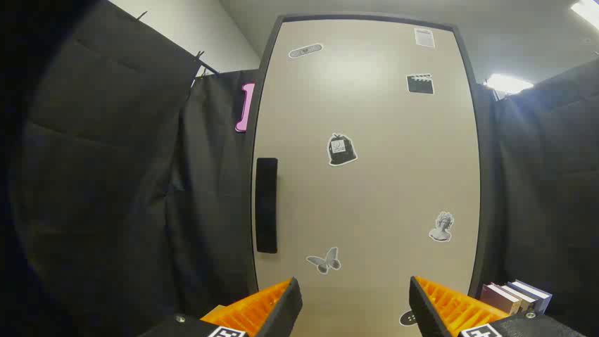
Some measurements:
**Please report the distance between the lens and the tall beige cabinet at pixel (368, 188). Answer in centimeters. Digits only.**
30.9

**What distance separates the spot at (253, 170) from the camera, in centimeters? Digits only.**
34.7

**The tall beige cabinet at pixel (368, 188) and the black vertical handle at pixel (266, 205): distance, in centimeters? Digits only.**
14.5

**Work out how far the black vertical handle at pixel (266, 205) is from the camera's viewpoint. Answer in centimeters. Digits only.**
31.7

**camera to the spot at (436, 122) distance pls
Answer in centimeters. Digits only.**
29.8

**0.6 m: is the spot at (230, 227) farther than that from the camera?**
yes

